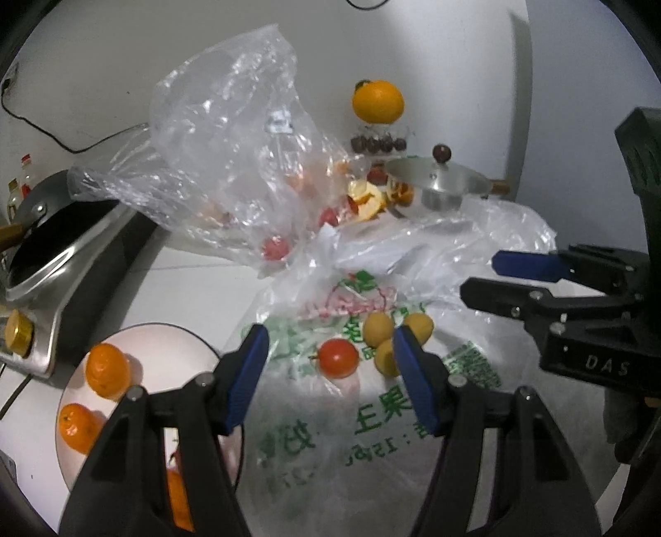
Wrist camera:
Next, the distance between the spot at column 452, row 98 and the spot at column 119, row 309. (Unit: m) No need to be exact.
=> Roughly 0.81 metres
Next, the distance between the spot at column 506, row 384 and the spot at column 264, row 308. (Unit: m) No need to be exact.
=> Roughly 0.20 metres
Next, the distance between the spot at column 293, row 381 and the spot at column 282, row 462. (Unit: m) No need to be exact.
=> Roughly 0.06 metres
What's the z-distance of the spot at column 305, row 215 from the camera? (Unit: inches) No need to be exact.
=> Roughly 11 inches
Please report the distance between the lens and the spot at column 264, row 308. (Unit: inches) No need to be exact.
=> Roughly 7 inches
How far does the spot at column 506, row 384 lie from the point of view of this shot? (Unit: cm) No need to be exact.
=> Roughly 14 centimetres
